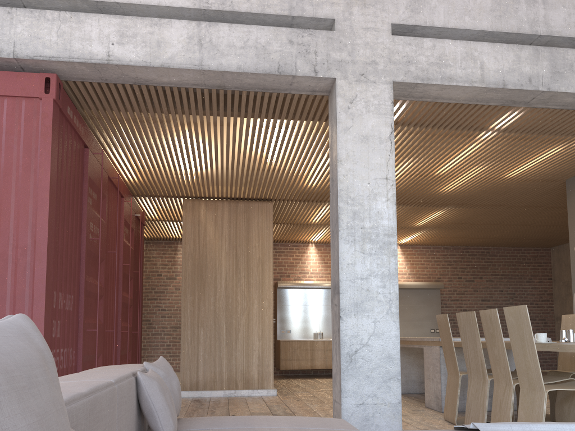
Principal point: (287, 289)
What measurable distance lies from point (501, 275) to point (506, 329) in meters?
1.41

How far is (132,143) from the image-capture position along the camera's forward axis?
587cm

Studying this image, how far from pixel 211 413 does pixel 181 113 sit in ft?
11.5

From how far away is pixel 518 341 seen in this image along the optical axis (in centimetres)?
398

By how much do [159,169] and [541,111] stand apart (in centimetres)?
472

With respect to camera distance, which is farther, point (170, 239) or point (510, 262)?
point (510, 262)

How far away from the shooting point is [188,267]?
26.1 feet

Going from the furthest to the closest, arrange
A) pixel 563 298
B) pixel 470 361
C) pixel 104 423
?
pixel 563 298, pixel 470 361, pixel 104 423

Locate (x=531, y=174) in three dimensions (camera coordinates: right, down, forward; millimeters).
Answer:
(3517, -1664, 7098)

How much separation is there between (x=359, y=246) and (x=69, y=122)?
2969 mm

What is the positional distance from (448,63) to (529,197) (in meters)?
4.57

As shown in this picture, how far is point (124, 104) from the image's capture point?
502 centimetres

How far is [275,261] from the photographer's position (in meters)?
12.2

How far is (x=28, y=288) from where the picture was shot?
159 inches

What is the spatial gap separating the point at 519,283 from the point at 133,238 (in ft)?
32.8

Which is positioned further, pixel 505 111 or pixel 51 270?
pixel 505 111

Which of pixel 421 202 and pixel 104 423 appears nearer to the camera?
pixel 104 423

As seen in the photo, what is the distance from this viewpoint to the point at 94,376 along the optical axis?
6.67 ft

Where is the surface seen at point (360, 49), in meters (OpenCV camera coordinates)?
(0.66, -2.18, 4.46)

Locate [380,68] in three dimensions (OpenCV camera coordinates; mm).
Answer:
(848, -2009, 4465)

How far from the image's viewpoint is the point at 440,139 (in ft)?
19.1

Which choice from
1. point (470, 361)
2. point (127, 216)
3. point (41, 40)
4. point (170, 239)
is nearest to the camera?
point (41, 40)

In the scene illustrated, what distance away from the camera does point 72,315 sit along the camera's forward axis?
15.8 feet
